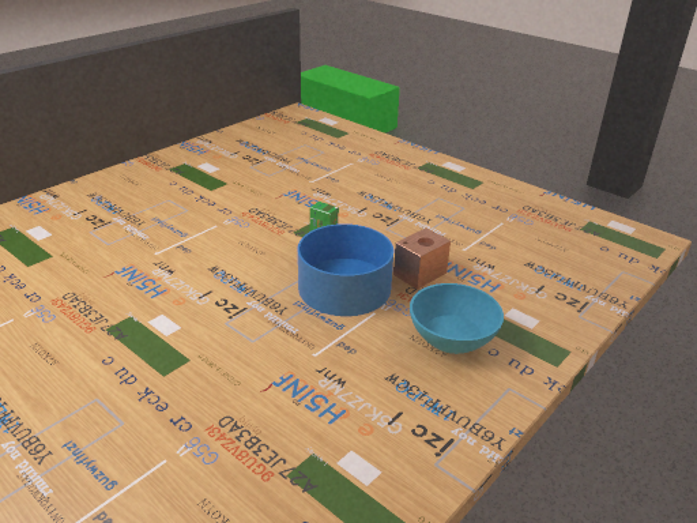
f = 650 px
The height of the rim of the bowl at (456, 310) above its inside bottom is 4 cm.
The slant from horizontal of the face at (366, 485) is 0 degrees.
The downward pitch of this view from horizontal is 33 degrees.
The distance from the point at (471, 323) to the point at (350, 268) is 20 cm.
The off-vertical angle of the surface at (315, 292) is 0 degrees.
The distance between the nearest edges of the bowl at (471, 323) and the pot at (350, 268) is 5 cm.
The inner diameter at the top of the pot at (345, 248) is 13 cm.
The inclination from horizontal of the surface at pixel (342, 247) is 90 degrees.
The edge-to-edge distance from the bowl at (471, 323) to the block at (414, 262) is 5 cm.
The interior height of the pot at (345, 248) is 6 cm.
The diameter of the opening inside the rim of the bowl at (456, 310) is 11 cm.
